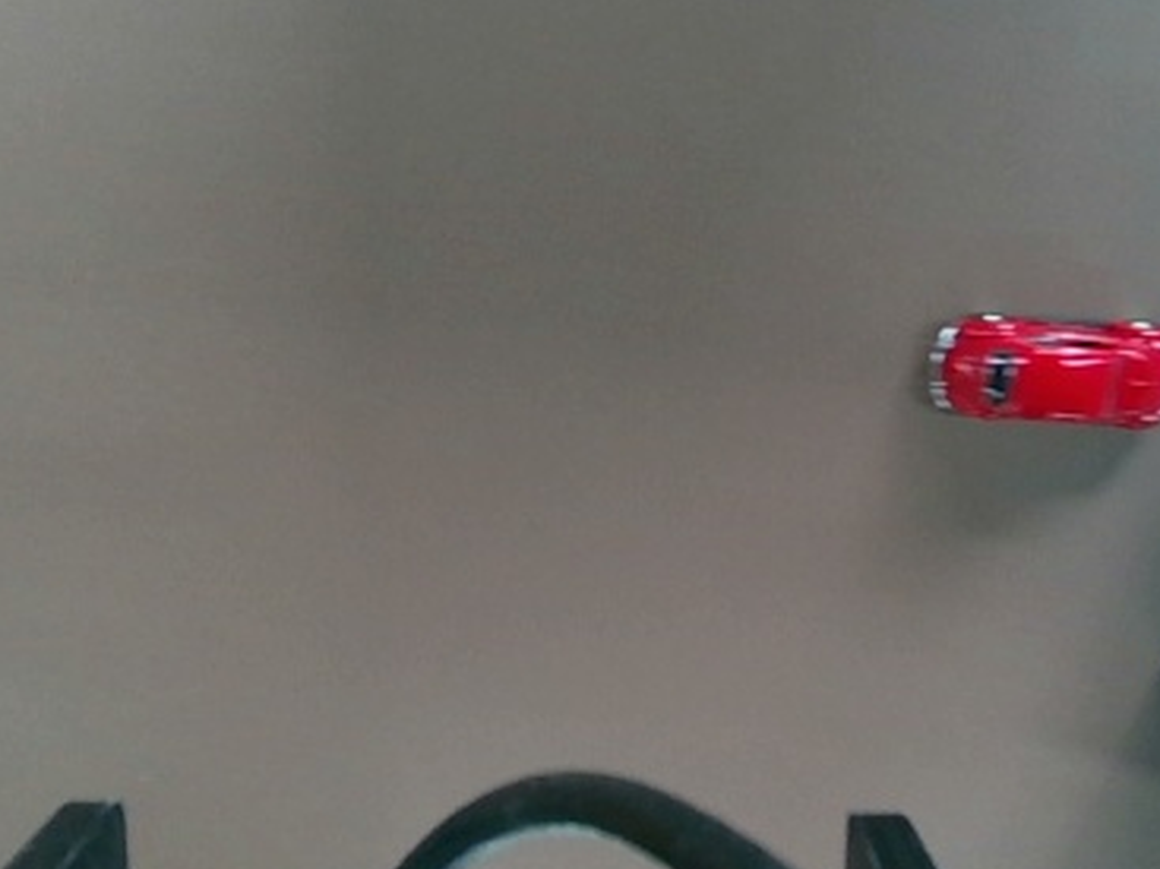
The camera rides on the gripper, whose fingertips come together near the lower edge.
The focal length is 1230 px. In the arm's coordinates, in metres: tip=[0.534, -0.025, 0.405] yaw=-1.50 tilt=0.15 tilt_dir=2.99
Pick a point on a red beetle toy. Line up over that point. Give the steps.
Red beetle toy: pixel (994, 368)
Where the gripper would land: (501, 799)
Offset right in the picture ≈ 0.181 m
Offset up in the picture ≈ -0.029 m, after correcting for the viewing angle (in raw pixels, the point is above the landing spot)
Picture right, in the arm's axes = (cos(yaw), sin(yaw)) = (cos(-1.50), sin(-1.50)) = (0.071, -0.997)
Picture up, in the arm's axes = (-sin(yaw), cos(yaw)) = (0.997, 0.071)
Move = offset right × picture right + offset up × picture up = 0.181 × (0.071, -0.997) + (-0.029) × (0.997, 0.071) = (-0.016, -0.183) m
Target = tip + move = (0.534, -0.025) + (-0.016, -0.183) = (0.518, -0.208) m
Length of the move = √((-0.016)² + (-0.183)²) = 0.184 m
Already lined up (within 0.02 m)? 0.184 ≥ 0.02, so no
